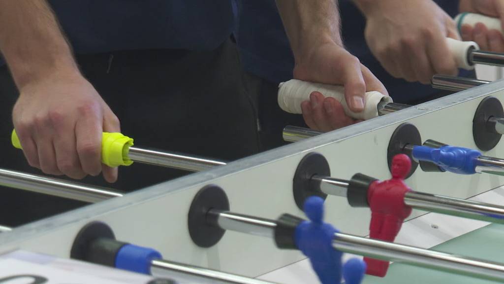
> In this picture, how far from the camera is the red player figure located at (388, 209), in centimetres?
It's roughly 107.7 cm from the lens.
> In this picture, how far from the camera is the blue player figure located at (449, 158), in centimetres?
It's roughly 119.5 cm from the lens.
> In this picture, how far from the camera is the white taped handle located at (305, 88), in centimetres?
It's roughly 156.9 cm from the lens.
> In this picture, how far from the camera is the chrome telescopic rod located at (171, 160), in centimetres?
It's roughly 127.1 cm from the lens.
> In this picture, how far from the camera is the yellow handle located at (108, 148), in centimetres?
It's roughly 130.3 cm from the lens.
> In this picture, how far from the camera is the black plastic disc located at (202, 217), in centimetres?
It's roughly 106.5 cm from the lens.
